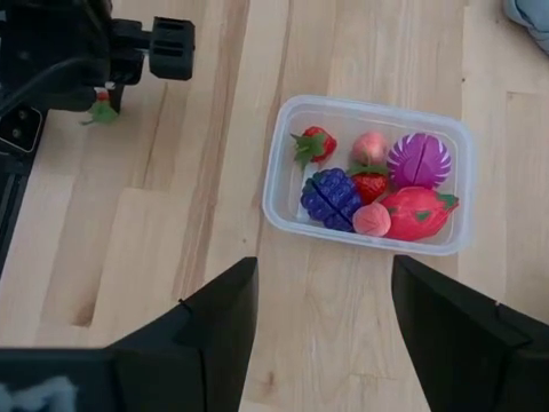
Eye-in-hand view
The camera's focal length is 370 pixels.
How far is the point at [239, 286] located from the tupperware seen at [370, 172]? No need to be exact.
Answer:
approx. 27 cm
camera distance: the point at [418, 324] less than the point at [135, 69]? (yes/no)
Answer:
yes
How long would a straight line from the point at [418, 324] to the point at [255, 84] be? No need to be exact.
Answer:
approx. 34 cm
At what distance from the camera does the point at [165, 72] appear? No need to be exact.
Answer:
approx. 30 cm
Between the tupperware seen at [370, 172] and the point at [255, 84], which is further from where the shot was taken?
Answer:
the point at [255, 84]
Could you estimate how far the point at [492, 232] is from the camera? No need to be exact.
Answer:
approx. 35 cm
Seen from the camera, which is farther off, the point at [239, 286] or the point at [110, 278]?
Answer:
the point at [110, 278]
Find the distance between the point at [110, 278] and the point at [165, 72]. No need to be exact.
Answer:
approx. 19 cm
